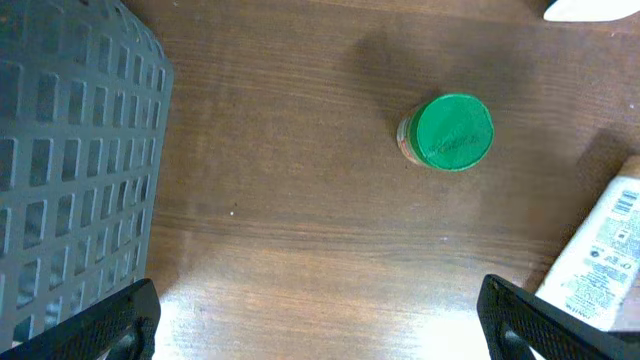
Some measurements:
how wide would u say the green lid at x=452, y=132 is Side to side, the width of the green lid at x=452, y=132 is about 7.1cm.
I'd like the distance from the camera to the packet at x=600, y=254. Looking through the camera, the packet at x=600, y=254 is about 33.8cm away.
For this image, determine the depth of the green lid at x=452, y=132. The picture puts the green lid at x=452, y=132 at a depth of 27.7cm.
